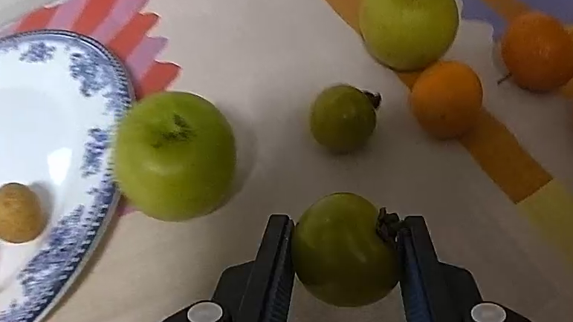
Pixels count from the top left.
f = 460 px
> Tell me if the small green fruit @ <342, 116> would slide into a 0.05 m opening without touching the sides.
yes
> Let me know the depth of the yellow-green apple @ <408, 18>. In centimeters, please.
20.0 cm
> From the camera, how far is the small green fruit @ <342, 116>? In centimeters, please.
18.5 cm
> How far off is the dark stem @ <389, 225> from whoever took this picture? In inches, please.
4.3 in
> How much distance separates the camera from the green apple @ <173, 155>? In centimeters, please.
14.7 cm
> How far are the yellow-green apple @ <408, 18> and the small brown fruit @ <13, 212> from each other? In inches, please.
7.6 in
